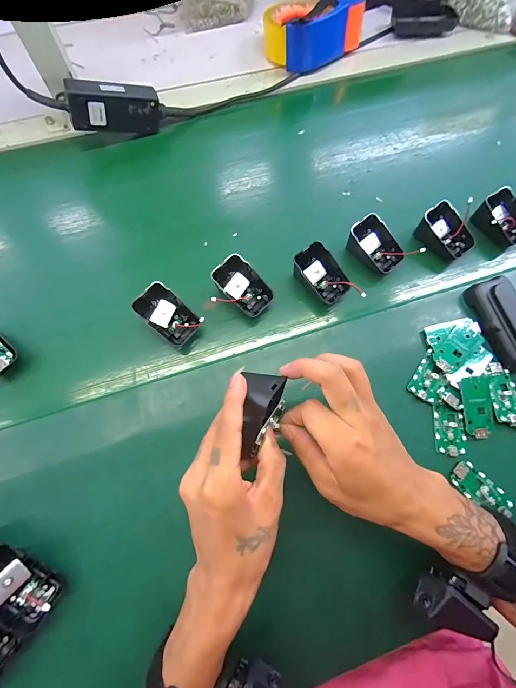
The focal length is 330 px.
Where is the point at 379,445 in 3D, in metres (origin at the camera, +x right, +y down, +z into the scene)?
(0.089, 0.074, 0.239)

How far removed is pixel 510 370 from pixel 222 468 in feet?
1.117

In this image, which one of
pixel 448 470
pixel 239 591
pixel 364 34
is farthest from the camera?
pixel 364 34

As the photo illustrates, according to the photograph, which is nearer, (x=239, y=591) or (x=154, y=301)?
(x=239, y=591)

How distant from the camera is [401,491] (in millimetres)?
238

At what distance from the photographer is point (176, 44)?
559 millimetres

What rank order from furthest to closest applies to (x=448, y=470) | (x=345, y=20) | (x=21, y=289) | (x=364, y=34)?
(x=364, y=34), (x=345, y=20), (x=21, y=289), (x=448, y=470)

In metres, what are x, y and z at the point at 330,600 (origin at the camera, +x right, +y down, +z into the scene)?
(0.066, 0.232, 0.301)

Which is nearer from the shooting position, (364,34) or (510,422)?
(510,422)

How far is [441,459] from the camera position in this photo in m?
0.338

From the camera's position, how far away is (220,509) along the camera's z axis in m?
0.219

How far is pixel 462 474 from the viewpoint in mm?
333

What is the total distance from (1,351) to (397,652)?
1.718 ft

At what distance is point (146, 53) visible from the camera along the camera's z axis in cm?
55.1

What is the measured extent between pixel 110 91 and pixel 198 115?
123 millimetres

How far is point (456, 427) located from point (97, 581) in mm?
375

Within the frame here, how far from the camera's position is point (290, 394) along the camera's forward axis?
30.4 centimetres

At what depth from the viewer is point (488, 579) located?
0.246 m

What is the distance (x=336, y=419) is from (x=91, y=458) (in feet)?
0.796

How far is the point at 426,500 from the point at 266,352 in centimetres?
19.9

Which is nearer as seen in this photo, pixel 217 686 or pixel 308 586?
pixel 217 686

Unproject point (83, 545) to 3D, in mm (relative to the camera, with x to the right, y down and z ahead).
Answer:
(-158, 182, 303)

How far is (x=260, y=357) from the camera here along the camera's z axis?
364 millimetres
